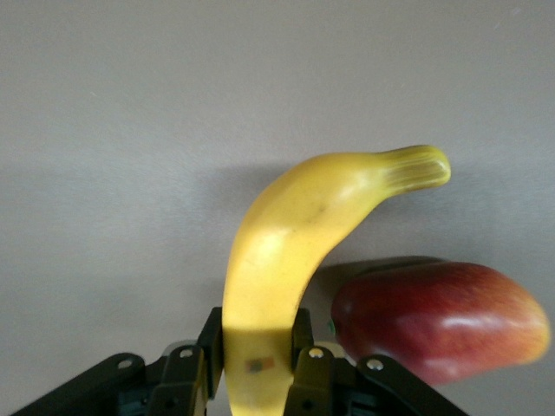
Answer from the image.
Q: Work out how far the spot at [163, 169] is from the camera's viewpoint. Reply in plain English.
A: The camera is 21.7 centimeters from the spot at [163, 169].
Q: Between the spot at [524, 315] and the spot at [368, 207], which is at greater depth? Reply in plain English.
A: The spot at [524, 315], I'd say.
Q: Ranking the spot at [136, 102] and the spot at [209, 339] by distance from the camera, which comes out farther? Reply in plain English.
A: I'd go with the spot at [136, 102].
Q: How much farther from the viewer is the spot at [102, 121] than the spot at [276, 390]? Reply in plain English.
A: 8.0 centimeters behind.
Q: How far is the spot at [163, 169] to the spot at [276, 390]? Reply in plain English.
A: Around 14.9 centimeters, point to point.
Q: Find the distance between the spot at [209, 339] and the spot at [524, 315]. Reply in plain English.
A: Best guess: 16.2 centimeters.
